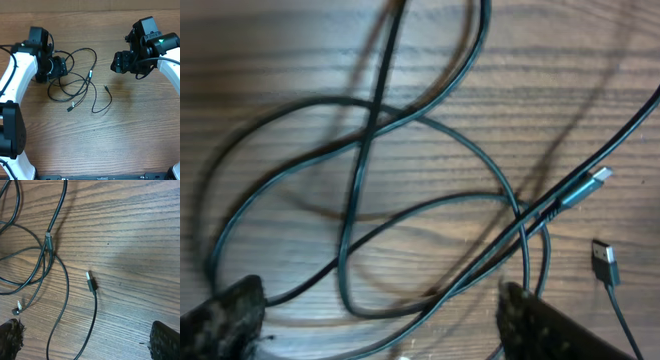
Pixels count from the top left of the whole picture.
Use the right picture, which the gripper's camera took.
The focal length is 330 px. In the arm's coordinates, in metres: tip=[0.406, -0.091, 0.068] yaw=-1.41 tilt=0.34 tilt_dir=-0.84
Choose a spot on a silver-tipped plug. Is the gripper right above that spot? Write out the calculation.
Silver-tipped plug: at (592, 185)
Where the gripper would land: (341, 207)
Error right in the picture ≈ 0.130 m
Error up in the picture ≈ 0.010 m
Picture right, in the arm's axes = (cos(yaw), sin(yaw)) = (cos(-1.41), sin(-1.41)) = (0.160, -0.987)
Picture up, in the arm's axes = (-sin(yaw), cos(yaw)) = (0.987, 0.160)
Move = error right × picture right + error up × picture up = 0.130 × (0.160, -0.987) + 0.010 × (0.987, 0.160) = (0.031, -0.127) m
Goal = tip + move = (0.406, -0.091) + (0.031, -0.127) = (0.437, -0.218) m
Distance to move = √(0.031² + (-0.127)²) = 0.131 m
Lined up (within 0.02 m)? 0.131 ≥ 0.02, so no
